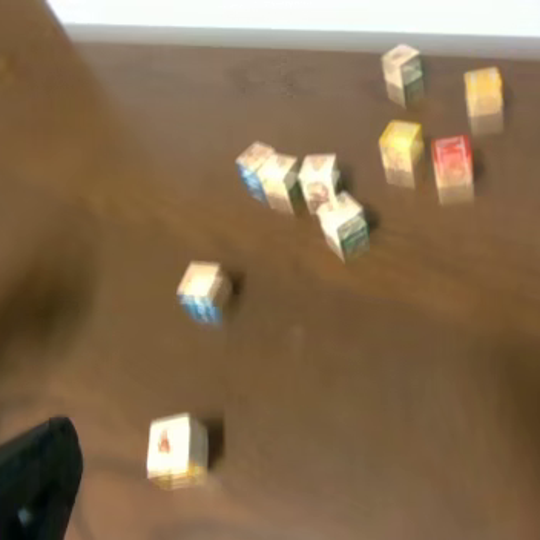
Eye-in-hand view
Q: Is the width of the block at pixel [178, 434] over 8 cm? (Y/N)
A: N
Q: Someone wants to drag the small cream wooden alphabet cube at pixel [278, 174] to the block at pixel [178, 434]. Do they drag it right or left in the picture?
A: left
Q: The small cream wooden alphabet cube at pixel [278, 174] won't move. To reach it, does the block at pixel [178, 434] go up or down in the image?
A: up
